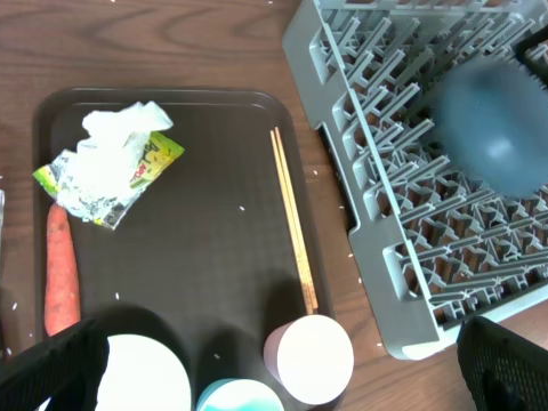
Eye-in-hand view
Q1. To get my fingers lined up with the orange carrot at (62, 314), which way and how far do I move sideways?
A1. Left by 0.204 m.

Q2. How far forward until the jaws are level with the orange carrot?
A2. Approx. 0.188 m.

